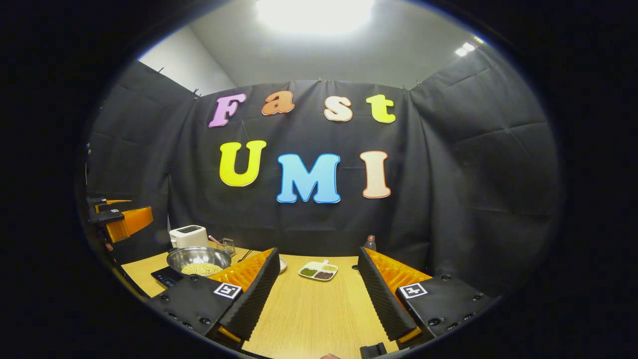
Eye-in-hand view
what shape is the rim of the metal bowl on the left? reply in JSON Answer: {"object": "metal bowl", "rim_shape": "round"}
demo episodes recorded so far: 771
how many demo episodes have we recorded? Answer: We've recorded 771 demo episodes so far.
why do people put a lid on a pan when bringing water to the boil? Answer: The lid traps heat and steam, so the water boils faster.
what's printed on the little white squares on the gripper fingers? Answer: They have black-and-white square fiducial-style markers on them.
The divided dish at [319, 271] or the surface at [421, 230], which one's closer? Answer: the divided dish at [319, 271]
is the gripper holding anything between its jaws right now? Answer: No, the jaws are open with nothing gripped between them.
